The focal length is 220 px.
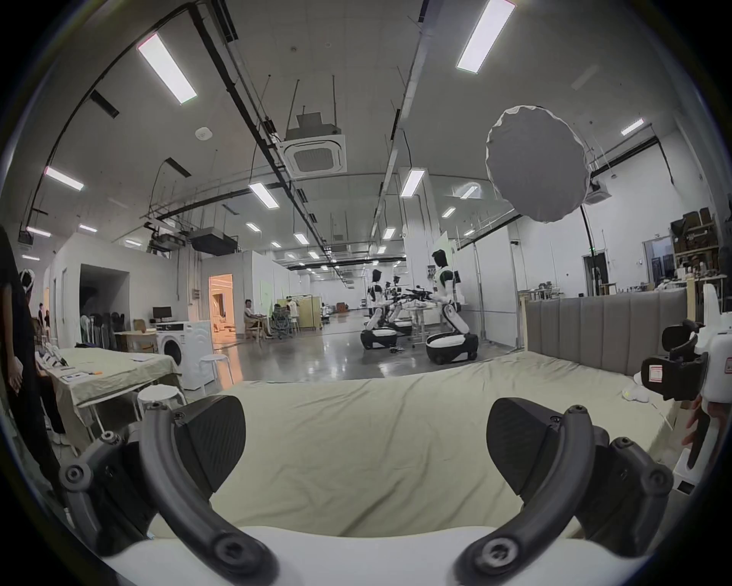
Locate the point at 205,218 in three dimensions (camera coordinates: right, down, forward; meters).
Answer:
(-6.084, -2.853, 6.384)

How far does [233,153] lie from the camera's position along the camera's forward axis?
4430 millimetres

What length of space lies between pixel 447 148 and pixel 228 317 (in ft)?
30.12

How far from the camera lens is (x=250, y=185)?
360.5 cm

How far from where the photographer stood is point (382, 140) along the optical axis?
16.757ft

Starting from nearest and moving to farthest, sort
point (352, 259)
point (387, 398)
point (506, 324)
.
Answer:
1. point (387, 398)
2. point (506, 324)
3. point (352, 259)

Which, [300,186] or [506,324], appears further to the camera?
[300,186]

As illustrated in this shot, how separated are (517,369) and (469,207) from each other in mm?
9079

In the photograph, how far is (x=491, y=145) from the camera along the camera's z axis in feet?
3.86

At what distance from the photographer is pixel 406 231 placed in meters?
6.76

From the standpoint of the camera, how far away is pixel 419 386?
998mm

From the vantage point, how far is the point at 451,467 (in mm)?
395

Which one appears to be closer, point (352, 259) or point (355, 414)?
point (355, 414)

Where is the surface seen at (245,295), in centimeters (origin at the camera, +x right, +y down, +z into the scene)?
(-413.1, 5.2, 668.3)

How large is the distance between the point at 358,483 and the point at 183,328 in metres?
2.63

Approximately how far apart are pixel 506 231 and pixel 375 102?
4066 mm

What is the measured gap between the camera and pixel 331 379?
2.71 metres

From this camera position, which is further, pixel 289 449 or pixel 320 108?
pixel 320 108

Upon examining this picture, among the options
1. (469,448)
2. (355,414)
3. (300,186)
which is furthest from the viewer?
(300,186)

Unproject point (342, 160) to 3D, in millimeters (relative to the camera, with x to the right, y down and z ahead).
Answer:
(-403, -2249, 3192)

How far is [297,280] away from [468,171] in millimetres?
7686

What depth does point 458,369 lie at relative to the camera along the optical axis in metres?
1.15

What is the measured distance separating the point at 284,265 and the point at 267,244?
1.19 meters
